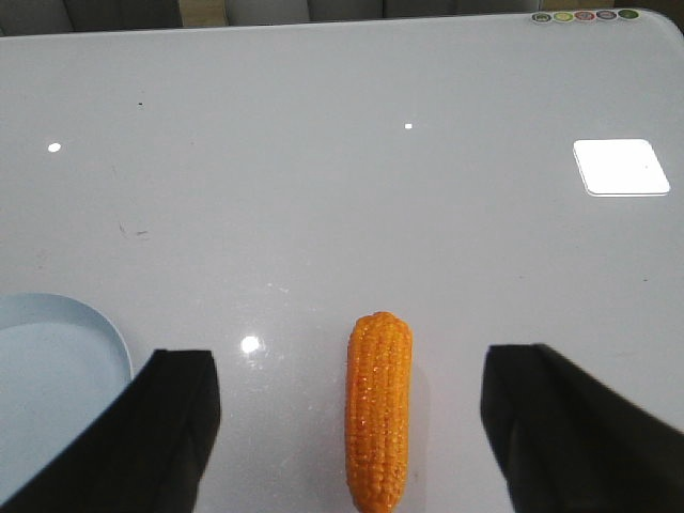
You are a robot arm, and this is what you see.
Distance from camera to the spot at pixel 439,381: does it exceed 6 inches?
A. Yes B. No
A

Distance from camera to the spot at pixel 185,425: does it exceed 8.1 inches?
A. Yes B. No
B

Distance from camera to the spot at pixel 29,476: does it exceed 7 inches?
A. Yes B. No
A

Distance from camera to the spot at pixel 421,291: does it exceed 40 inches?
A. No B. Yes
A

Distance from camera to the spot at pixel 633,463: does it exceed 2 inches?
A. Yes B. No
A

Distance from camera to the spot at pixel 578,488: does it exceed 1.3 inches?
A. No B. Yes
B

